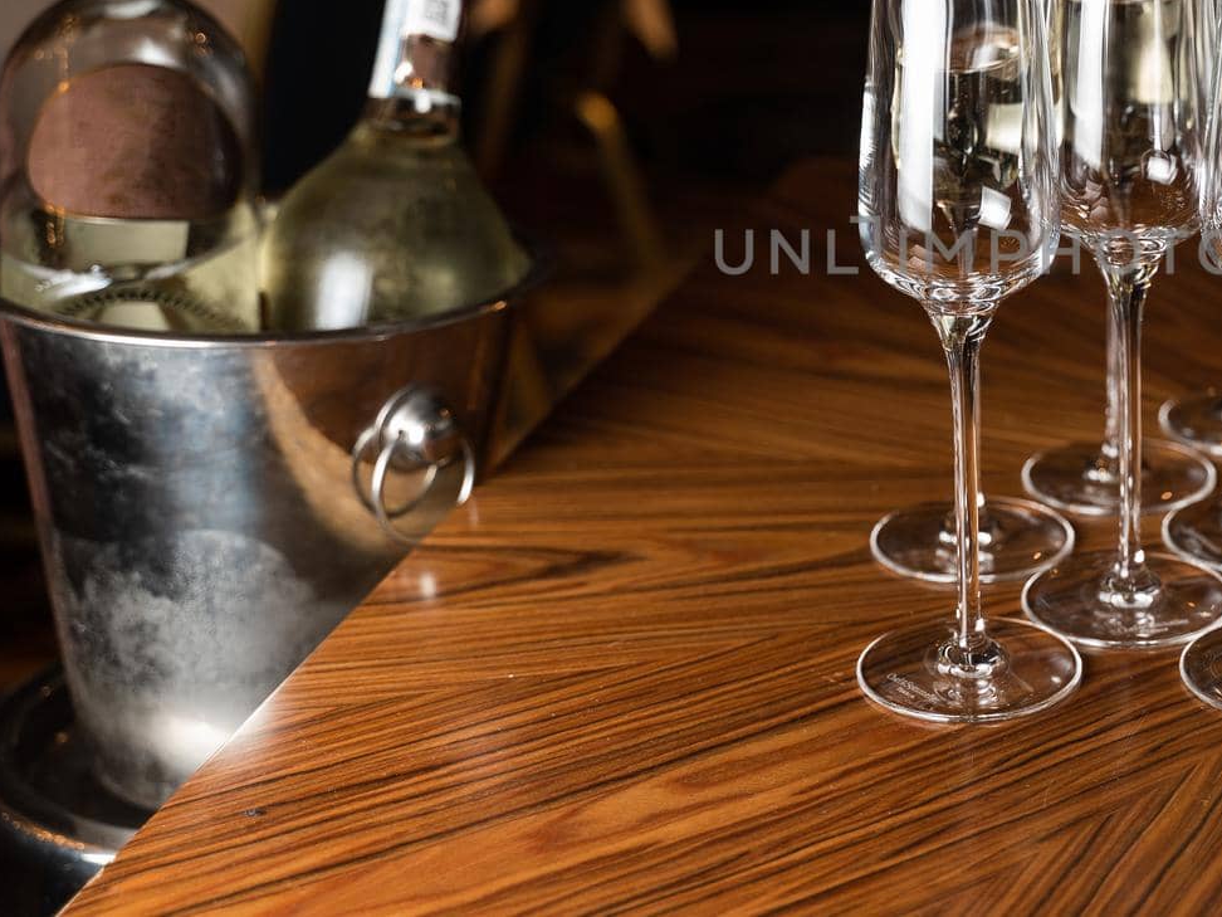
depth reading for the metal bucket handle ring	43.8 inches
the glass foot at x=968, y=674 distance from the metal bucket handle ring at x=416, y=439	9.0 inches
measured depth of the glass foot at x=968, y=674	39.3 inches
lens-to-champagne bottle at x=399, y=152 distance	46.1 inches
